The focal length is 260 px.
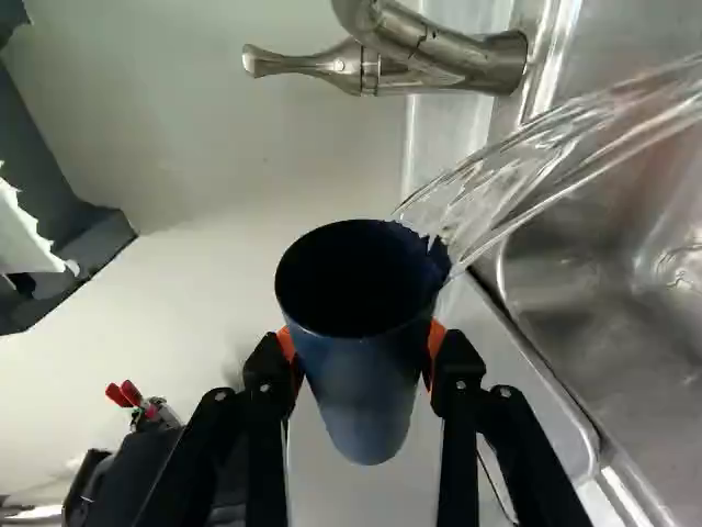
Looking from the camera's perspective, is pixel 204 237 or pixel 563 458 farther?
pixel 204 237

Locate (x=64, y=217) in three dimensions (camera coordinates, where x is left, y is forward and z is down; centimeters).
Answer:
(39.3, 33.5, -7.2)

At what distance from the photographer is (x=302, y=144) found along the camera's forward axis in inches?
14.85

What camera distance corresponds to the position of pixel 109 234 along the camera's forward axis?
356mm

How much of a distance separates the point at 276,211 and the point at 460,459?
41.1 cm

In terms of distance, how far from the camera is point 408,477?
0.379 meters

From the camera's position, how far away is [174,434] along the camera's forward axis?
1.561 feet

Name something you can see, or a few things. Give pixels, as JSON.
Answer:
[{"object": "dark-blue tapered cup", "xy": [368, 390]}]

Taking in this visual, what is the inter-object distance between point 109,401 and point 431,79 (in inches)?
36.40

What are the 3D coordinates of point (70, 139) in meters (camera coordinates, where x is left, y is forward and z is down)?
(0.382, 0.330, -0.174)

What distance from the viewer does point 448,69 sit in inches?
9.18

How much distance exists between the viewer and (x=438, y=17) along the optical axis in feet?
0.977

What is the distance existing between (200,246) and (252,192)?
0.135 metres

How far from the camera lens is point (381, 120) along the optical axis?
37.5cm

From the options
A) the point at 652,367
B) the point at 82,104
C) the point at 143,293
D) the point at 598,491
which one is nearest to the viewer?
the point at 598,491

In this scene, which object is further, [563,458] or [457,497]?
[563,458]

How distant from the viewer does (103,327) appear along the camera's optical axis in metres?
0.502

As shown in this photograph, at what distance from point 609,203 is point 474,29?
10.36 inches
